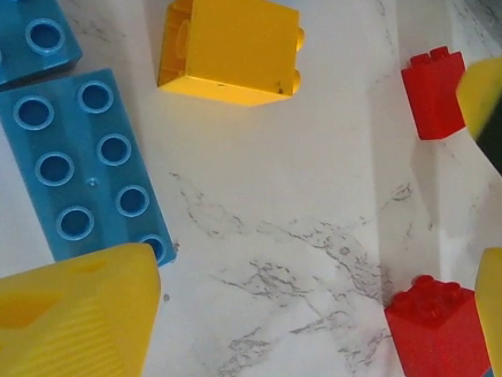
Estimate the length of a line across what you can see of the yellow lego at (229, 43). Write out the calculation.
Physical size ≈ 4.7 cm
Endpoints: (164, 32), (295, 55)
Size in pixels = √((295 - 164)² + (55 - 32)²) = 133 px
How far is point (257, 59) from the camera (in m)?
0.149
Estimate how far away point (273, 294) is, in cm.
18.3
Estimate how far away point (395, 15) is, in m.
0.231
